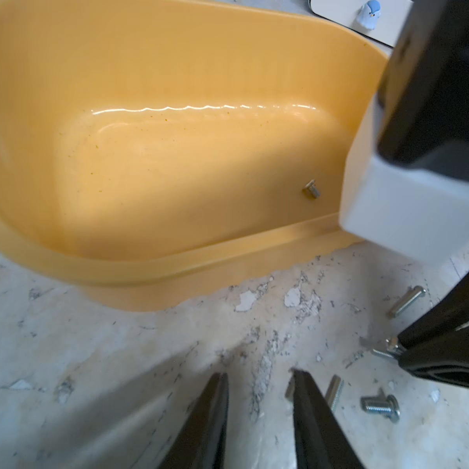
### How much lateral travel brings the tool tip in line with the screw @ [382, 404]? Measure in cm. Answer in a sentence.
My estimate is 6.1 centimetres right.

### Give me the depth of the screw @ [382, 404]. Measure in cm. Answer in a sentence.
It's 13.5 centimetres away.

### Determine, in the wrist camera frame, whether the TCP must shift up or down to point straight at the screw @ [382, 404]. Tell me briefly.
Direction: down.

